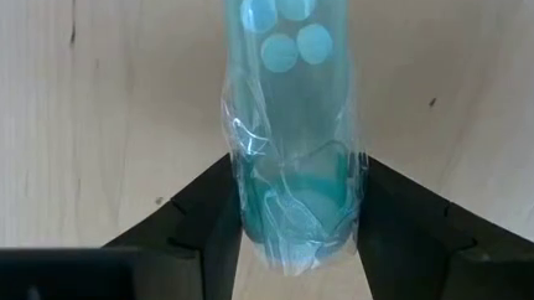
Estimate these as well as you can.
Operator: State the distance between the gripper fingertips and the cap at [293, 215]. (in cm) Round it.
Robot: 2 cm away.
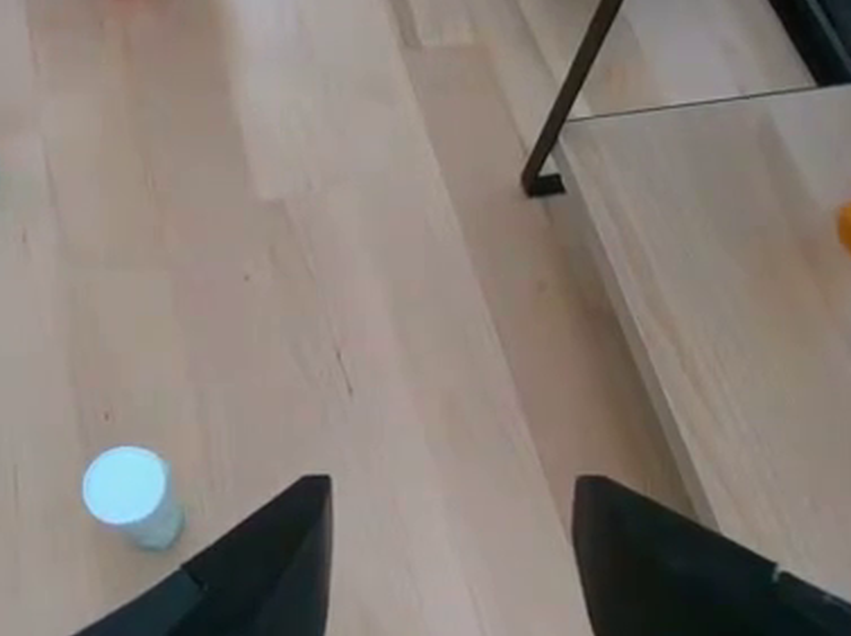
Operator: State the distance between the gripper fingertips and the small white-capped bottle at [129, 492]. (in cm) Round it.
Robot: 16 cm away.
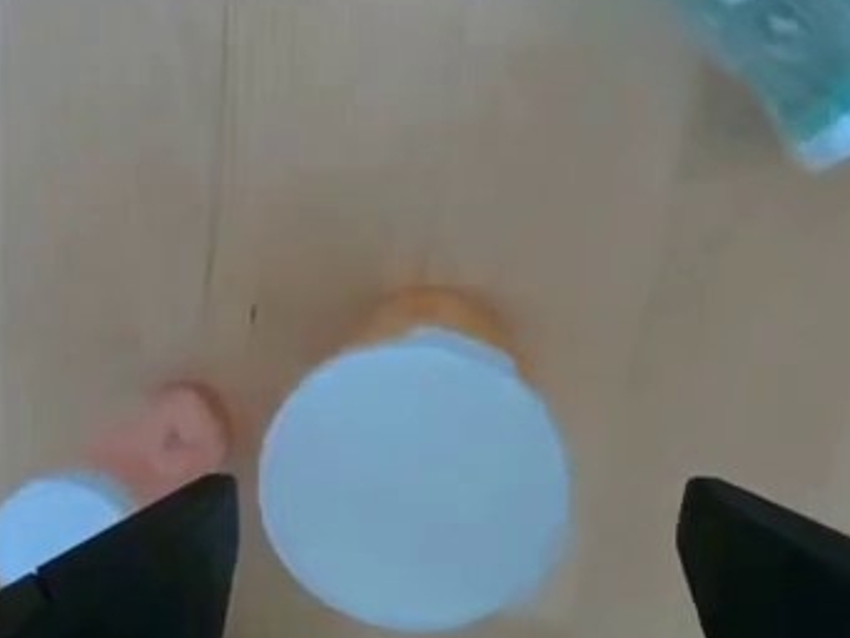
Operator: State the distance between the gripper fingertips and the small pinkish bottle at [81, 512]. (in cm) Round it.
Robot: 6 cm away.
